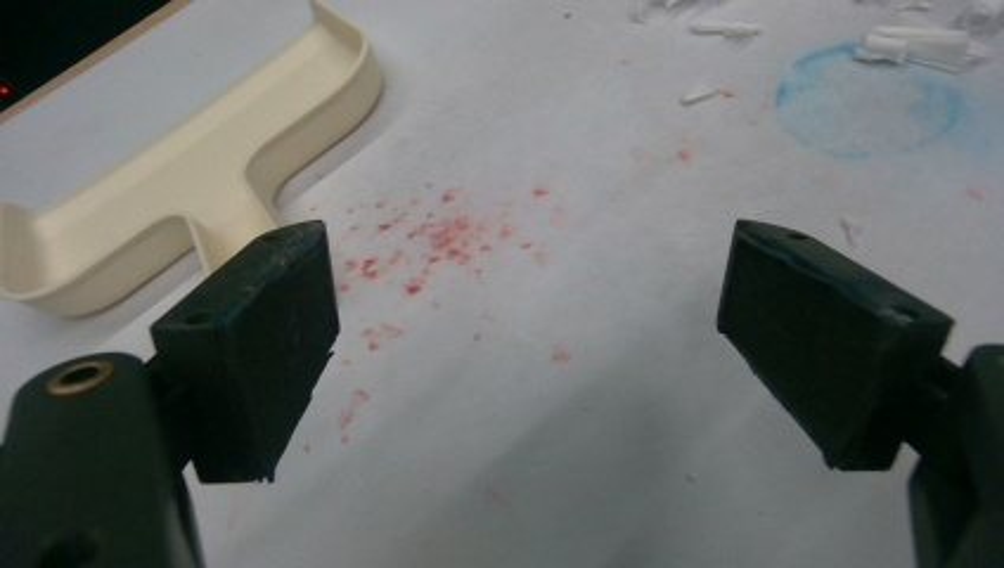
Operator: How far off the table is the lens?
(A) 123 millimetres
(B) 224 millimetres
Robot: A
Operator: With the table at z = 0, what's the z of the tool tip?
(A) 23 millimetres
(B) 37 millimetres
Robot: B
